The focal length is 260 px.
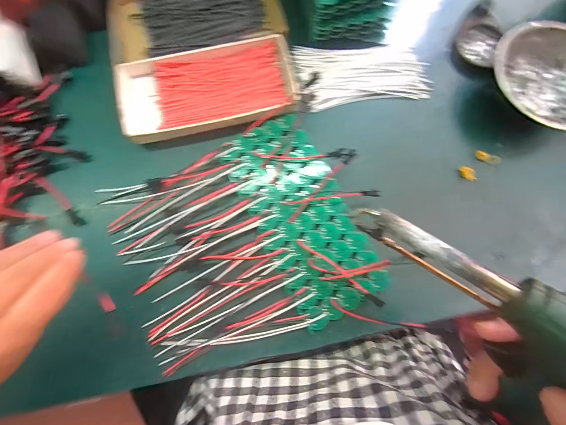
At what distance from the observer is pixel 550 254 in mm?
278

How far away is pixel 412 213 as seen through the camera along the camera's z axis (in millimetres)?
332

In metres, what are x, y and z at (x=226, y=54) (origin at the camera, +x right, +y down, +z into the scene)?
(-0.065, -0.183, 0.304)

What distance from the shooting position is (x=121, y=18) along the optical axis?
1.010 feet

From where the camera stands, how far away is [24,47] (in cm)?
28.7

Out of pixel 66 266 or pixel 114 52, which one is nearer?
pixel 66 266

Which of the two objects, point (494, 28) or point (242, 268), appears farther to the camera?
point (494, 28)

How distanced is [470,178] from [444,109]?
0.300 ft

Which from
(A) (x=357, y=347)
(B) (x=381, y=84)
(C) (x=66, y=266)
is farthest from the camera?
(B) (x=381, y=84)

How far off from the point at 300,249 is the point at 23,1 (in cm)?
37.8

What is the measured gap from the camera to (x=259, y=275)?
26.2cm

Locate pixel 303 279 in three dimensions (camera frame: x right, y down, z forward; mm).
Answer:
(21, 67, 264)

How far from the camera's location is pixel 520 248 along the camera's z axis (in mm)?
283

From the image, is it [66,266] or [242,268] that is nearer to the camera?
[66,266]

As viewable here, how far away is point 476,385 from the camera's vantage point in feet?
0.63

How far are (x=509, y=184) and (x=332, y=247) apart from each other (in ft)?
0.70

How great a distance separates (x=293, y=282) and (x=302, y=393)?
95 mm

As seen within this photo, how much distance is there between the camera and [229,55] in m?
0.30

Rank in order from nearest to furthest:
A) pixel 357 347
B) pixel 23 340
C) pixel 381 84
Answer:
pixel 23 340, pixel 357 347, pixel 381 84

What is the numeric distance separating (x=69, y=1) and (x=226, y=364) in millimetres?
421

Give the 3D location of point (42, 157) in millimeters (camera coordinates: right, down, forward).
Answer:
(-256, -59, 279)

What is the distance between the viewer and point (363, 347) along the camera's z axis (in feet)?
0.92
